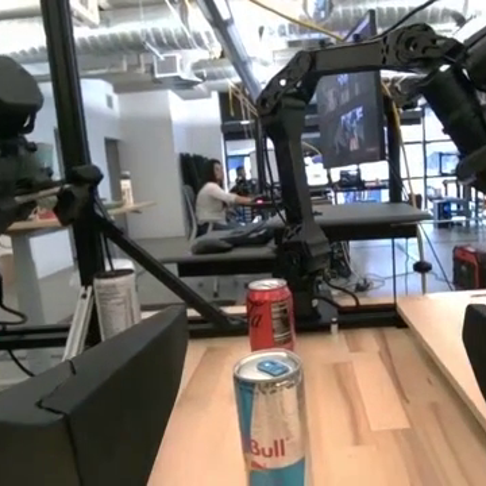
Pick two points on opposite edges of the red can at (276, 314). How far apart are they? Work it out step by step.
Physical size ≈ 6.2 cm
Edge pixels: (247, 314), (292, 314)
Size in pixels = 292 - 247 = 45 px
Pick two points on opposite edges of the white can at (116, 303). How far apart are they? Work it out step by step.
Physical size ≈ 5.3 cm
Edge pixels: (98, 306), (138, 300)
Size in pixels = √((138 - 98)² + (306 - 300)²) = 40 px
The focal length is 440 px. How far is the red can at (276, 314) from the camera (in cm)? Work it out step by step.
Depth = focal length · physical size / size in pixels = 440 · 6.2 / 45 = 60.6 cm
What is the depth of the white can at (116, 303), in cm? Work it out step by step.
Depth = focal length · physical size / size in pixels = 440 · 5.3 / 40 = 58.3 cm
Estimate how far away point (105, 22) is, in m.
4.078
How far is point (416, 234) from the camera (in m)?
1.212
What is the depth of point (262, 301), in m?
0.599
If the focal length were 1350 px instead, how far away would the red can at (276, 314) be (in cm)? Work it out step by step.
Depth = focal length · physical size / size in pixels = 1350 · 6.2 / 45 = 186.0 cm
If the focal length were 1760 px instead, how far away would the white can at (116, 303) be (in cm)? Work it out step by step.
Depth = focal length · physical size / size in pixels = 1760 · 5.3 / 40 = 233.2 cm
